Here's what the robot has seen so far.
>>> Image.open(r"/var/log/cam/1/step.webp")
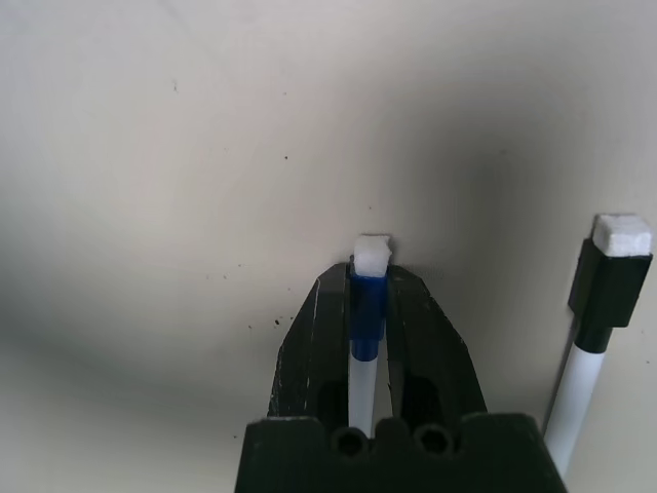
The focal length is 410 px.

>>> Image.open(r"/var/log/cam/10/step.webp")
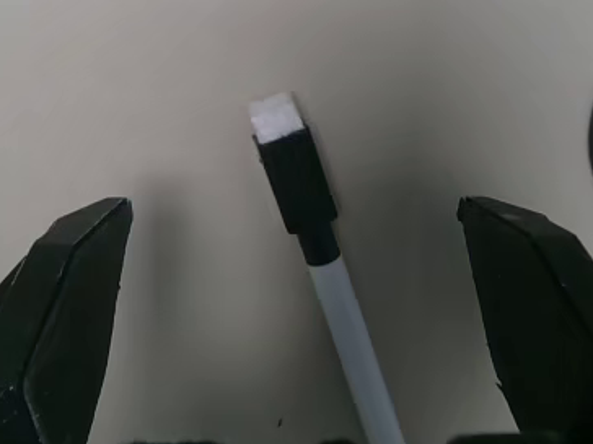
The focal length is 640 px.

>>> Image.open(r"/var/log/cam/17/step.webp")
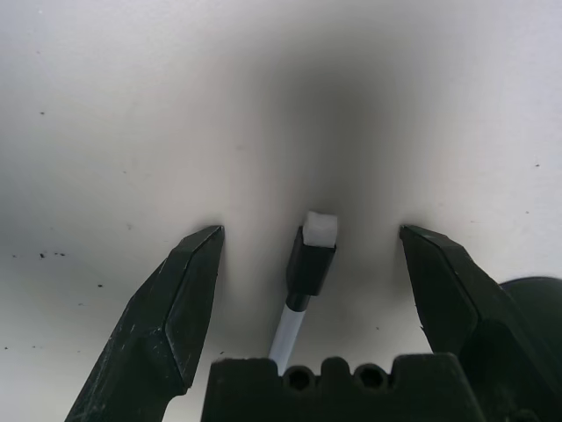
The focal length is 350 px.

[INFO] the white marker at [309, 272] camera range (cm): 12.0
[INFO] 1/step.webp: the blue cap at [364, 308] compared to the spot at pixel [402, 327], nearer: spot at pixel [402, 327]
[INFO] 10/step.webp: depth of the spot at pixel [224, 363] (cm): 16.7
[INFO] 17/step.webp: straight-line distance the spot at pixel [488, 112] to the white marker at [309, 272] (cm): 7.3
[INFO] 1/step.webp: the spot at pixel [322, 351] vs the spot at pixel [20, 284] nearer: spot at pixel [322, 351]
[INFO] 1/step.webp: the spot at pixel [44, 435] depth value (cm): 18.0
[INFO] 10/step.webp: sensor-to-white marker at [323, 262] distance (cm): 15.9
